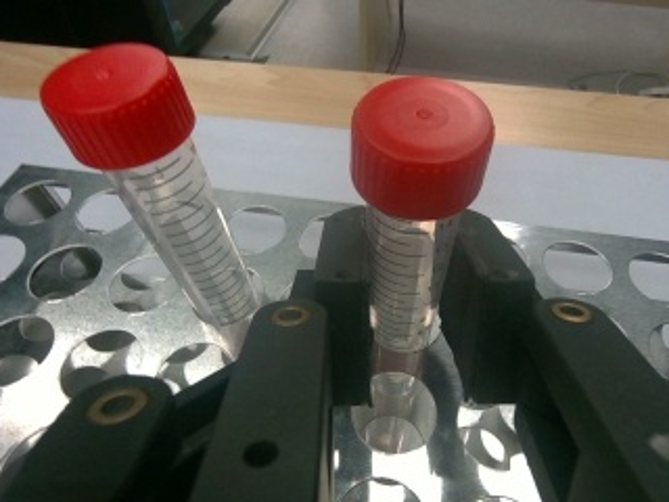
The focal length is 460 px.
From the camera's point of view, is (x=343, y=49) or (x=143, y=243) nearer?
(x=143, y=243)

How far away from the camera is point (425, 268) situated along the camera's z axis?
80 mm

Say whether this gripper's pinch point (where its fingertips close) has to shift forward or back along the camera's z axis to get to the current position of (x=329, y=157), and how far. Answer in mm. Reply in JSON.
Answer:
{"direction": "forward", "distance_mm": 157}

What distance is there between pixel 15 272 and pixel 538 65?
183.6 cm

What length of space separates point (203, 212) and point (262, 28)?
198.6 cm

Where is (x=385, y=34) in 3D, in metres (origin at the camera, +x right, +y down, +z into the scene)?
(0.180, -0.750, 1.560)

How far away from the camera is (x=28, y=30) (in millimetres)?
1209

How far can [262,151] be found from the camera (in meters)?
0.275

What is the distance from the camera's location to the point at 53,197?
0.156 m

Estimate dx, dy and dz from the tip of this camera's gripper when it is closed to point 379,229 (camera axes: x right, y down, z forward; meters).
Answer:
(-0.011, -0.010, -0.035)

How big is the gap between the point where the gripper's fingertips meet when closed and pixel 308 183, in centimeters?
15.4

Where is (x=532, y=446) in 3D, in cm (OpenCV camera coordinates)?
(3.1, 3.1, 7.0)

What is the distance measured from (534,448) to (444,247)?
35mm

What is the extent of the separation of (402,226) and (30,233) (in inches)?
4.79

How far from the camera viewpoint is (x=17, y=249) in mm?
236

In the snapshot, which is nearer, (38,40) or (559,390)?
(559,390)

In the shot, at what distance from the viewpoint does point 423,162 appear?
0.059 m

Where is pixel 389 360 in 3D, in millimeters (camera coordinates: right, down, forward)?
(12, 23, 97)

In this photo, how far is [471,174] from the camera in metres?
0.062

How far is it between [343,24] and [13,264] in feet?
6.261

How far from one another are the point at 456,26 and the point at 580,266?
1.900 m

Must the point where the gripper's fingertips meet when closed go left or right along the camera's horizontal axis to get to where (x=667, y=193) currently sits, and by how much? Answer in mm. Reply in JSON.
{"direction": "right", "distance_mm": 168}

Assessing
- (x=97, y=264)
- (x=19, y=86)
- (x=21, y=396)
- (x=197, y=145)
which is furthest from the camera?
(x=19, y=86)

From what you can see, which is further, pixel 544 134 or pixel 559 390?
pixel 544 134

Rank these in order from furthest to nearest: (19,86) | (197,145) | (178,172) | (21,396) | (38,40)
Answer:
(38,40), (19,86), (197,145), (21,396), (178,172)

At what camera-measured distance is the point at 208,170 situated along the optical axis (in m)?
0.266

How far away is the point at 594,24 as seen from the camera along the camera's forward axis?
1.806 m
